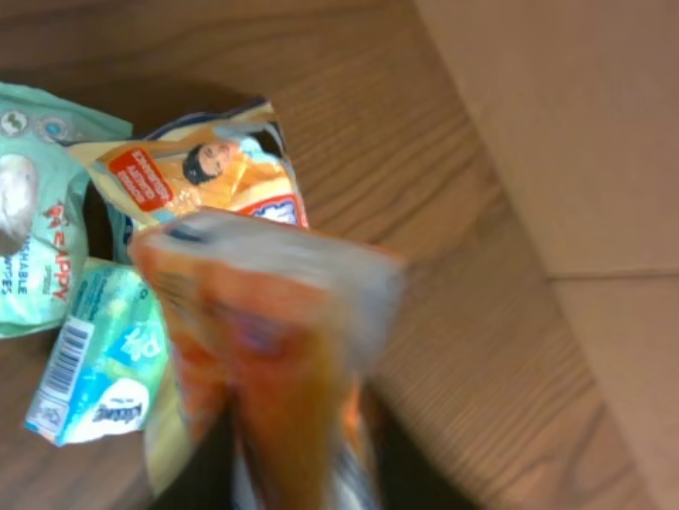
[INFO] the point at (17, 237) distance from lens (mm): 176
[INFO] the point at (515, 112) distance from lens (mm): 349
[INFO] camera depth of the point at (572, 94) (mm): 316
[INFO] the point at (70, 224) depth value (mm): 189
